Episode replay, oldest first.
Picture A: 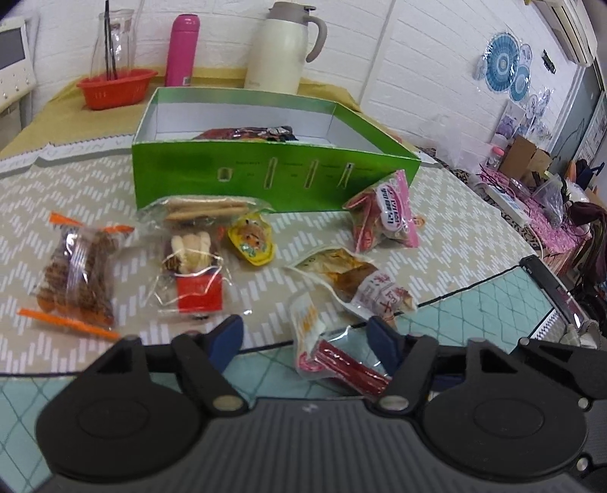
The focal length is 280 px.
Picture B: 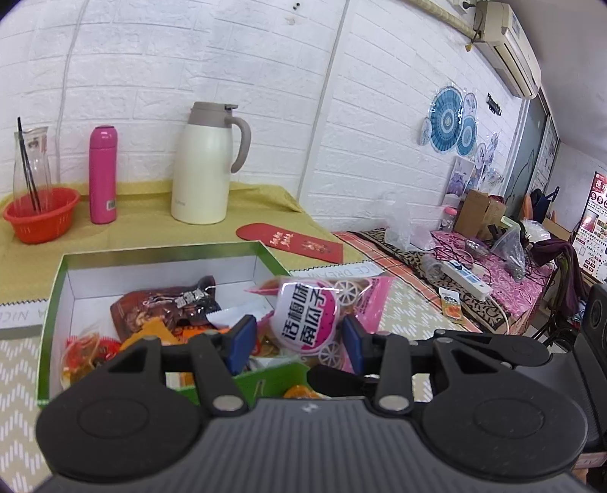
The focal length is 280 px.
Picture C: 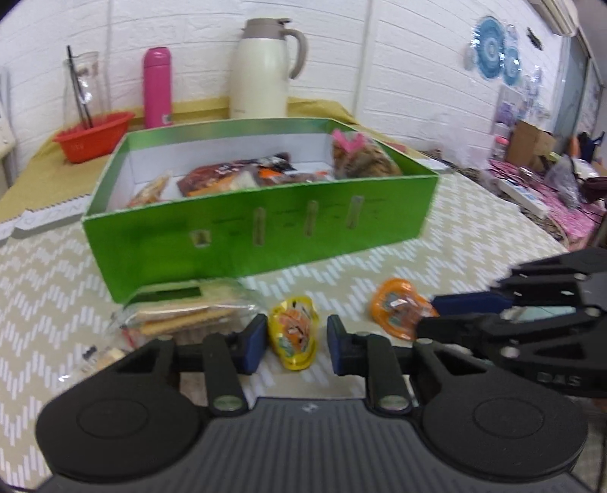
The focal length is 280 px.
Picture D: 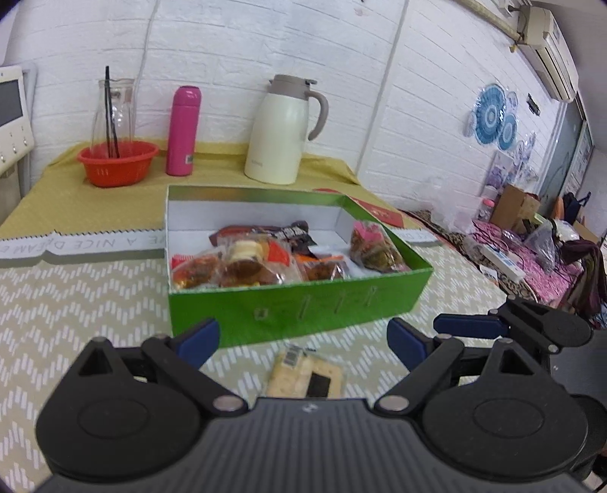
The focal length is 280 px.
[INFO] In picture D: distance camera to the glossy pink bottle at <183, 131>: 513 millimetres
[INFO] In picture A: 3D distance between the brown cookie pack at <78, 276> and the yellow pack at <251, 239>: 120 millimetres
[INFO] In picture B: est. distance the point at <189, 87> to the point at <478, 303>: 941 millimetres
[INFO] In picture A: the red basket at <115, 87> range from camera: 361 millimetres
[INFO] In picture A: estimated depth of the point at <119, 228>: 154 millimetres
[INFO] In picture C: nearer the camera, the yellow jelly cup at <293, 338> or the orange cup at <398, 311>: the yellow jelly cup
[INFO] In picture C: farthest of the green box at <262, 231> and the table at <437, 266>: the table
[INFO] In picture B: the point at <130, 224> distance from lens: 499 millimetres
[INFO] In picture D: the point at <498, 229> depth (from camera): 1235 millimetres
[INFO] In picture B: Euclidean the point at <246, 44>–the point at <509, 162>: 2031 millimetres
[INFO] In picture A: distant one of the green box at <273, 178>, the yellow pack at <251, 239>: the green box
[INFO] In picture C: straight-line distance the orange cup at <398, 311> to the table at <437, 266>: 90 millimetres
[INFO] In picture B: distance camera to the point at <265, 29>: 529 millimetres
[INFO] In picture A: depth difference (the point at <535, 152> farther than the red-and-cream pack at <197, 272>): 924 millimetres
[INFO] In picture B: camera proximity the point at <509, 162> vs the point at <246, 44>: the point at <246, 44>
